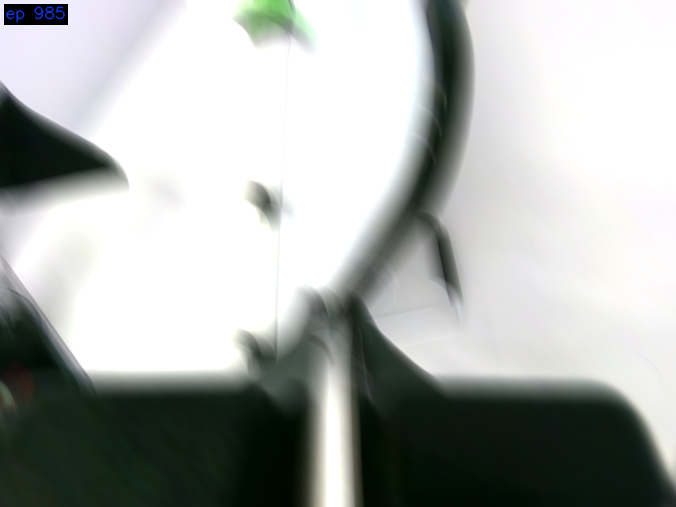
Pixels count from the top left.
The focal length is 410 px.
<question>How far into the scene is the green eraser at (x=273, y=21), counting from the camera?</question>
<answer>Approx. 0.548 m</answer>
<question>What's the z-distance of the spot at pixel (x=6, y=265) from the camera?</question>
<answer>Approx. 0.653 m</answer>
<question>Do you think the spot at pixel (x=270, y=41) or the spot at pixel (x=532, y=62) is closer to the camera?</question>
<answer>The spot at pixel (x=532, y=62)</answer>
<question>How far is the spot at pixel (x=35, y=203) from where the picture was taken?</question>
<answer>Approx. 0.722 m</answer>
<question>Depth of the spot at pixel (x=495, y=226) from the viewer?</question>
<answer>Approx. 0.303 m</answer>
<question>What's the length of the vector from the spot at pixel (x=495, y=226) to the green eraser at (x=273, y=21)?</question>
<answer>Approx. 0.434 m</answer>
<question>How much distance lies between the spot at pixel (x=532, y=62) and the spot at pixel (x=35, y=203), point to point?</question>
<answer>Approx. 0.799 m</answer>
